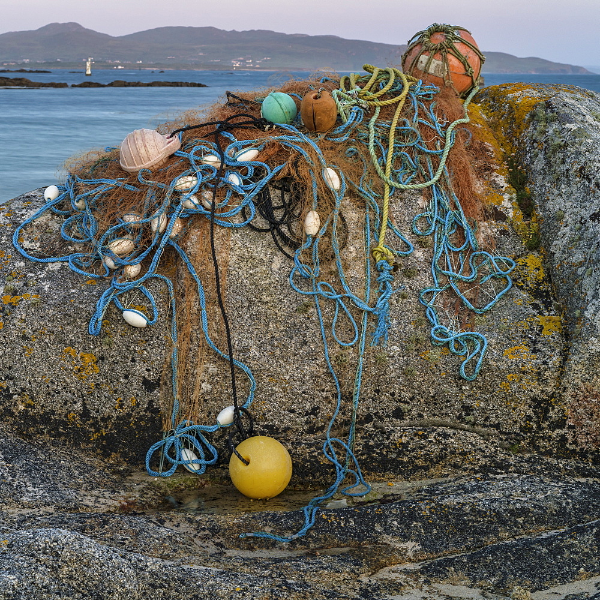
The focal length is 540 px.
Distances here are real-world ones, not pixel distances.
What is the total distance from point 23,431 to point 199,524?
5.06 feet

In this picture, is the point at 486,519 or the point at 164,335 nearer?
the point at 486,519

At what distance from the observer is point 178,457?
11.6 ft

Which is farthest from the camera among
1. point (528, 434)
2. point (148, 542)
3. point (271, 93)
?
point (271, 93)

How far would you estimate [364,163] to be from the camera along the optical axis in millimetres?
4059

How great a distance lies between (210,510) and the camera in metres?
3.19

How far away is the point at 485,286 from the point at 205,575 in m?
2.70

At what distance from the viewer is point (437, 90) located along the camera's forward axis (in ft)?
14.8

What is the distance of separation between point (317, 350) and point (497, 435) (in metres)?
1.29

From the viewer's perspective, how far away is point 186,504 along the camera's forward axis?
10.8 feet

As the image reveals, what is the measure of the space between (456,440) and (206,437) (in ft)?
5.42

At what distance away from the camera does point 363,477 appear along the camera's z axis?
3.48m

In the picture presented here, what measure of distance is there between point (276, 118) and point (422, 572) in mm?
3167

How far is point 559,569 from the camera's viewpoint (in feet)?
8.10

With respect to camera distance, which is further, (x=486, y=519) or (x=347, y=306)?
(x=347, y=306)

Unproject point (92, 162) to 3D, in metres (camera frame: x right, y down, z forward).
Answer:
(-1.71, -1.13, 4.45)

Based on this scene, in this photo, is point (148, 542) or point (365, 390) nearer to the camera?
point (148, 542)

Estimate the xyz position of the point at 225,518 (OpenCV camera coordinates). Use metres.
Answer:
(-0.40, 1.19, 2.94)

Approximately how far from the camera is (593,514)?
2.82m

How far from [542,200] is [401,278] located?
1356mm

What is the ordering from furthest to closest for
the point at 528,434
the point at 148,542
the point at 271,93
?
1. the point at 271,93
2. the point at 528,434
3. the point at 148,542

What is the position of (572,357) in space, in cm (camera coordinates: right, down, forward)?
(176, 37, 350)

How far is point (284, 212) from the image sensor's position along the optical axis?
3.87m
